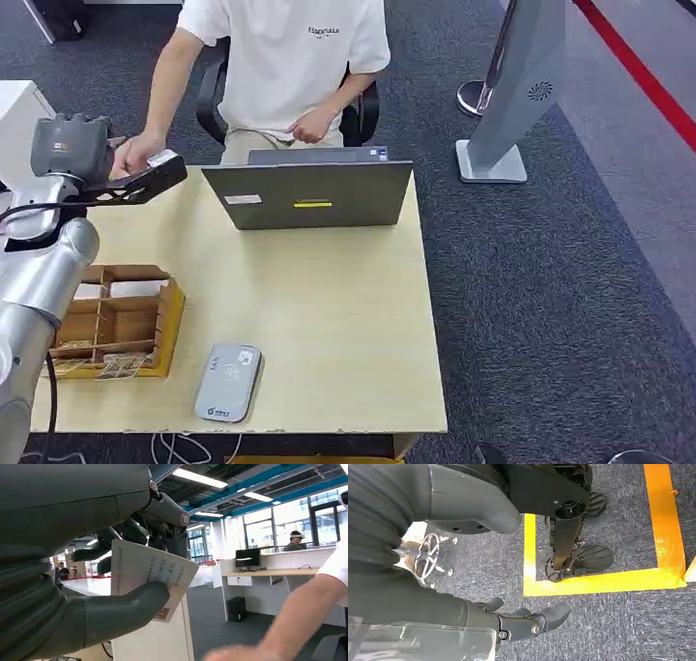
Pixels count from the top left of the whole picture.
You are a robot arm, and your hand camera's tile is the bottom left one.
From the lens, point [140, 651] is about 0.411 meters away.
